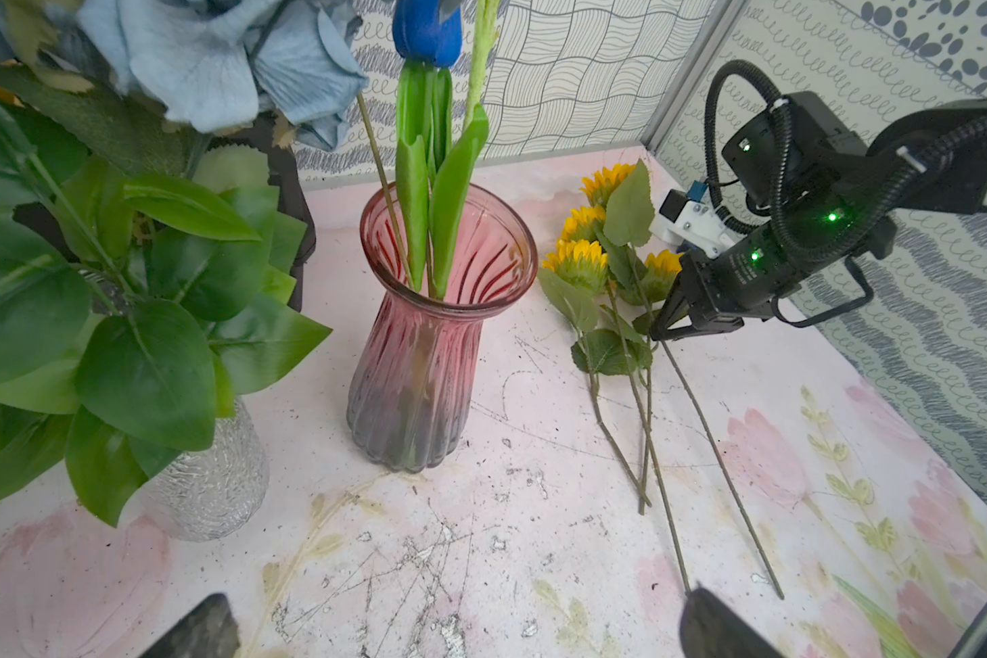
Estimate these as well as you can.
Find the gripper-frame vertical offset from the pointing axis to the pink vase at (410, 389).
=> The up/down offset of the pink vase at (410, 389) from the tool axis, in the gripper's frame, is 0.068 m down.
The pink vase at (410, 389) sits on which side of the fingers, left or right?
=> With the gripper as reference, the pink vase at (410, 389) sits to the left.
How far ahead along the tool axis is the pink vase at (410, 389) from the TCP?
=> Along the gripper's pointing direction, the pink vase at (410, 389) lies ahead of the fingertips by 0.205 m.
